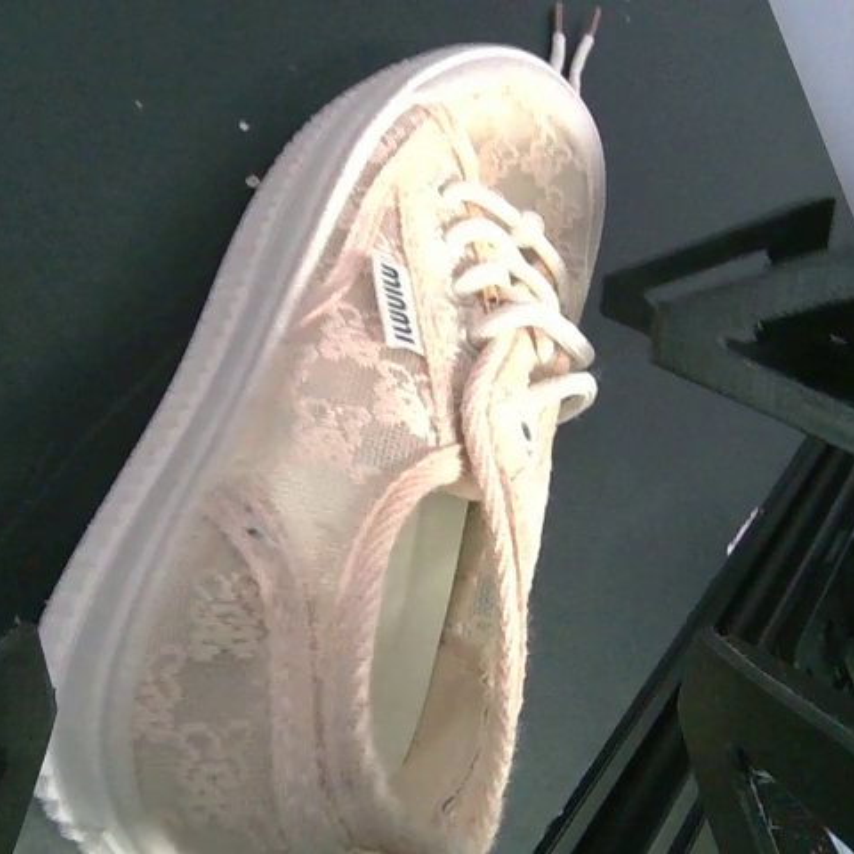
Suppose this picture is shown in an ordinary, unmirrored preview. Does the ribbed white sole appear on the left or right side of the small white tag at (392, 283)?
left
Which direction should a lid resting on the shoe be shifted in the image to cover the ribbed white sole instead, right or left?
left
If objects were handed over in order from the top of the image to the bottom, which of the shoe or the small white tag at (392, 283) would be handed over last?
the shoe
